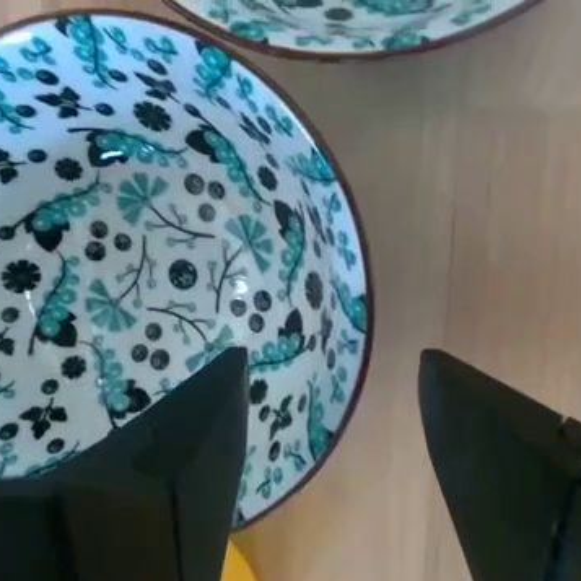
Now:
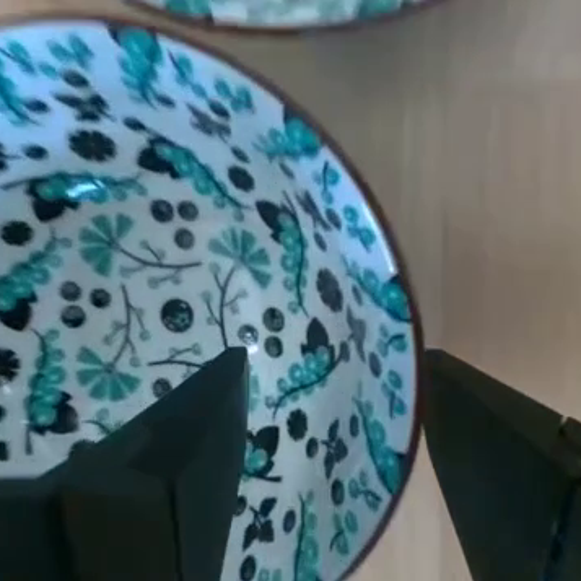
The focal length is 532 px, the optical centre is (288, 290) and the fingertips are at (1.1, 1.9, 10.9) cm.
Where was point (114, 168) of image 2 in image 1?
[165, 139]
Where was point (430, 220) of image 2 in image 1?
[440, 223]
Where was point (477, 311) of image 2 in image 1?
[476, 308]
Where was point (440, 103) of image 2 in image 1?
[456, 120]
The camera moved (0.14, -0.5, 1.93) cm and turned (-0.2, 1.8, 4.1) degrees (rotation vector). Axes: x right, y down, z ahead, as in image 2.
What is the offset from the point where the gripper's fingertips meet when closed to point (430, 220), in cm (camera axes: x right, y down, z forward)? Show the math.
Match in image 1: (440, 223)
Lens distortion: small
Without the rotation = (440, 223) rotated by (0.2, -1.8, -4.1) degrees = (417, 212)
Parallax in x = 417 - 430 = -13 px
Pixels from centre = 417 - 288 = 129 px
Depth = (focal length × move right - pixels from centre × move ahead) / parallax = (532 × 0.14 - 129 × 1.93) / (-13) = (74.48 - 248.97) / (-13) = -174.49 / (-13) = 13.4 cm
Right of the camera = (x - centre x) × depth / focal length = (430 - 288) × 13.4 / 532 = 3.6 cm
Down from the camera = (y - centre y) × depth / focal length = (220 - 290) × 13.4 / 532 = -1.8 cm
Offset = (right, down, depth) - fingertips = (3.6, -1.8, 13.4) - (1.1, 1.9, 10.9) = (2.5, -3.7, 2.5) cm
Is that point where the fingertips would close? no
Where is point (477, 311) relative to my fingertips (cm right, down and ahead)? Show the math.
Match in image 1: (476, 308)
Lens distortion: small
Without the rotation = (476, 308) rotated by (0.2, -1.8, -4.1) degrees = (458, 293)
Parallax in x = 458 - 477 = -19 px
Pixels from centre = 458 - 288 = 170 px
Depth = (focal length × move right - pixels from centre × move ahead) / parallax = (532 × 0.14 - 170 × 1.93) / (-19) = (74.48 - 328.1) / (-19) = -253.62 / (-19) = 13.3 cm
Right of the camera = (x - centre x) × depth / focal length = (477 - 288) × 13.3 / 532 = 4.7 cm
Down from the camera = (y - centre y) × depth / focal length = (311 - 290) × 13.3 / 532 = 0.5 cm
Offset = (right, down, depth) - fingertips = (4.7, 0.5, 13.3) - (1.1, 1.9, 10.9) = (3.6, -1.4, 2.4) cm
Is that point where the fingertips would close? no
